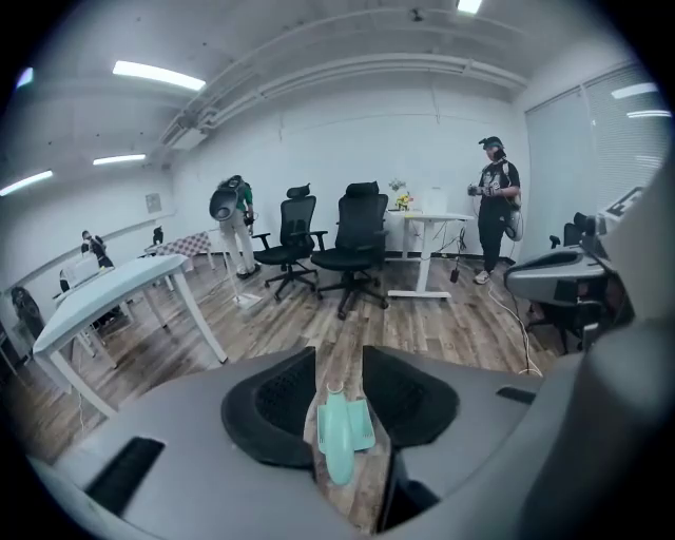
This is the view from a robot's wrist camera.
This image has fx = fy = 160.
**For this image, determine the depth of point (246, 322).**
50.4in.

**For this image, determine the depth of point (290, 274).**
69.6in.

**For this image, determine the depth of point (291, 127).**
82.4in.

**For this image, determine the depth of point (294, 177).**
96.6in.

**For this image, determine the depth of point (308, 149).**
86.7in.

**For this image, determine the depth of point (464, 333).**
37.2in.

